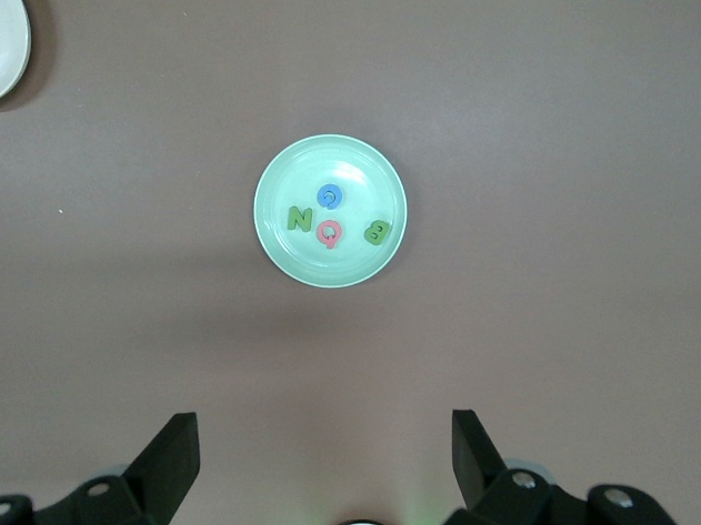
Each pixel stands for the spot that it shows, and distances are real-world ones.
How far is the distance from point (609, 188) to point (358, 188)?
1.095ft

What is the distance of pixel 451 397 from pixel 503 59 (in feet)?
1.529

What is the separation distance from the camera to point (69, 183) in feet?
1.916

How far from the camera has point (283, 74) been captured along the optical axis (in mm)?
551

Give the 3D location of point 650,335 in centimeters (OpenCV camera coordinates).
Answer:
(42.5, 10.4, 60.0)

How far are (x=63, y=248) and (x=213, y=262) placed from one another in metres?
0.213

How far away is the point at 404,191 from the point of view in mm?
574

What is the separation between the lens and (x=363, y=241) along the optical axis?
583mm

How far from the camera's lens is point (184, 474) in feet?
0.452

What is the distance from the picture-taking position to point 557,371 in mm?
613

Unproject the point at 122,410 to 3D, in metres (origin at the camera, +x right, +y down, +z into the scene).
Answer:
(-0.343, 0.222, 0.643)

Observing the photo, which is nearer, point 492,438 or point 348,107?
point 348,107

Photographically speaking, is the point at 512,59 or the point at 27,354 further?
the point at 27,354

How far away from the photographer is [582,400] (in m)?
0.620

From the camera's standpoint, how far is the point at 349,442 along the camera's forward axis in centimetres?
64.3

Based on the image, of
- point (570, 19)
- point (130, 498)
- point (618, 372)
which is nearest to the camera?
point (130, 498)

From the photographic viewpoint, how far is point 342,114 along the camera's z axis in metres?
0.558

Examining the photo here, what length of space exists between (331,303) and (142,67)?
39.8cm

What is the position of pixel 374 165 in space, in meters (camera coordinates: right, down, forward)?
(0.032, -0.126, 0.560)

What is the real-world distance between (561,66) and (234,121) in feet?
1.395

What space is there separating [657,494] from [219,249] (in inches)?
29.45

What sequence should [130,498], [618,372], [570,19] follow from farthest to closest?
[618,372] > [570,19] > [130,498]
